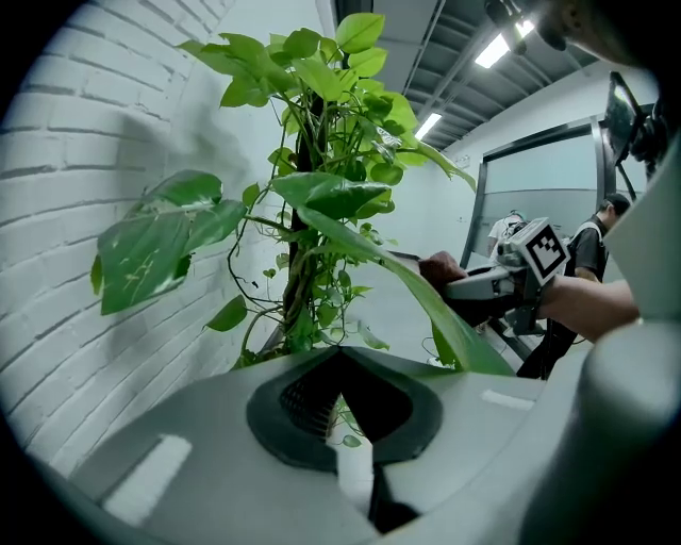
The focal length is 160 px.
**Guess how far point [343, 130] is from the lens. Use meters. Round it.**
approx. 0.40 m

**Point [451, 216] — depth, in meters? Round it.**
approx. 2.95 m

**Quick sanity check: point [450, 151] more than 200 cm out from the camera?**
yes

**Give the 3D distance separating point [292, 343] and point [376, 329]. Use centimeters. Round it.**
approx. 131 cm

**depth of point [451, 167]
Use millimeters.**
approx. 268 mm

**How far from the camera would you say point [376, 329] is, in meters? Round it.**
approx. 1.54 m

